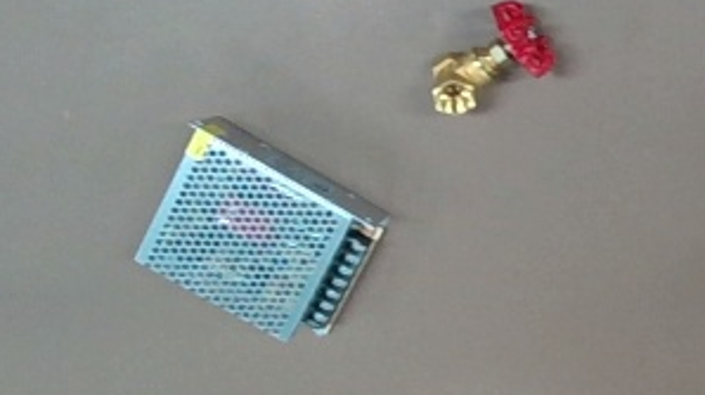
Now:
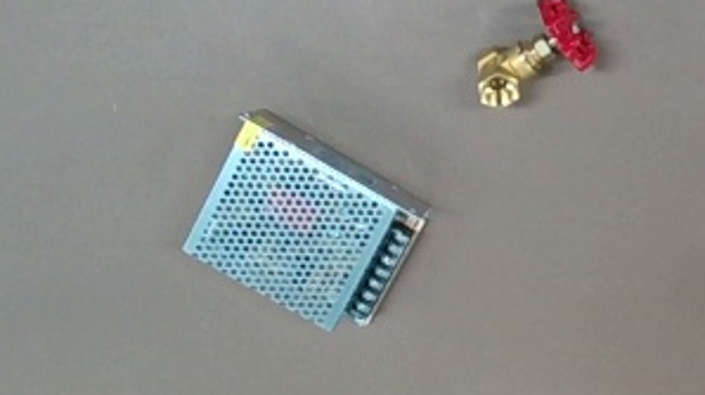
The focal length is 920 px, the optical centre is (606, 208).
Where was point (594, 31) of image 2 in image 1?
[552, 37]
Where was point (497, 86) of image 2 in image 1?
[453, 93]
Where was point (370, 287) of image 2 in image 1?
[327, 297]
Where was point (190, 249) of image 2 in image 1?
[142, 259]
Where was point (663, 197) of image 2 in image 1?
[625, 205]
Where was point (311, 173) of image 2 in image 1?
[264, 182]
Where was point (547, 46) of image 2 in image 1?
[503, 52]
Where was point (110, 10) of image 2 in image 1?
[59, 16]
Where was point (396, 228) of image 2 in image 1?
[352, 237]
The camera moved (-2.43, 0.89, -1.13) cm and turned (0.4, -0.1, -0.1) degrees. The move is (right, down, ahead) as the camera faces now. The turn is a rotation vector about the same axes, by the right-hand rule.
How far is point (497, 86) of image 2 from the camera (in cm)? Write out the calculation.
Same point in image 1: (453, 93)
Lens distortion: small
Without the rotation = (453, 93) rotated by (-0.4, 0.1, 0.1) degrees = (455, 99)
Shift in x = 455 - 497 = -42 px
Pixels from centre = 455 - 606 = -151 px
Depth = (focal length * move right - pixels from centre * move ahead) / shift = (920 * (-2.43) - (-151) * (-1.13)) / (-42) = (-2235.6 - 170.63) / (-42) = -2406.23 / (-42) = 57.3 cm
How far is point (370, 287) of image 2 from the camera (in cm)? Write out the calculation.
Same point in image 1: (327, 297)
Lens distortion: small
Without the rotation = (327, 297) rotated by (-0.4, 0.1, 0.1) degrees = (328, 303)
Shift in x = 328 - 370 = -42 px
Pixels from centre = 328 - 606 = -278 px
Depth = (focal length * move right - pixels from centre * move ahead) / shift = (920 * (-2.43) - (-278) * (-1.13)) / (-42) = (-2235.6 - 314.14) / (-42) = -2549.74 / (-42) = 60.7 cm
